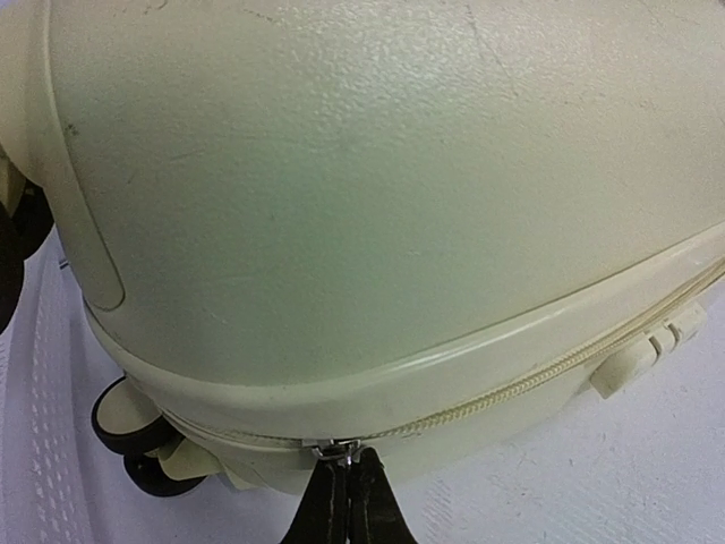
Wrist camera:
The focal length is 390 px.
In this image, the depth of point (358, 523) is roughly 6.3 centimetres.
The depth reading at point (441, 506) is 16.7 centimetres.
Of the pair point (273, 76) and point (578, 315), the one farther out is point (578, 315).
